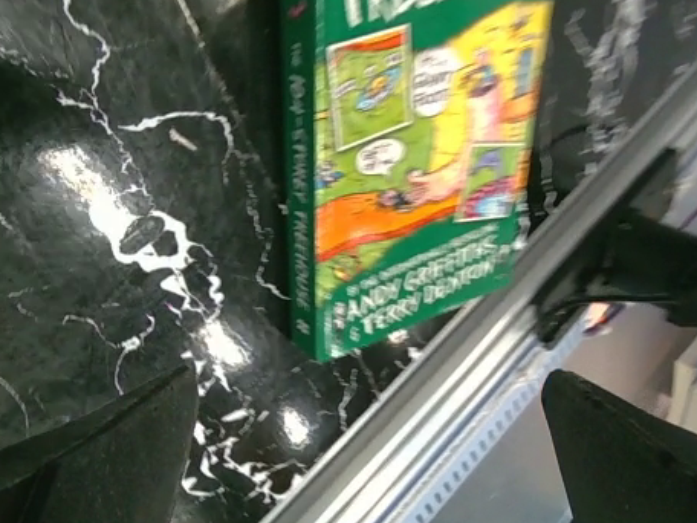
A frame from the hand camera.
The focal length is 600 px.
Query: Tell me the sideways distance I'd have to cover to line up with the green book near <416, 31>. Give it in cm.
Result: right 1.4
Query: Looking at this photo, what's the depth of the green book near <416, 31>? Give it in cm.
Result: 22.5
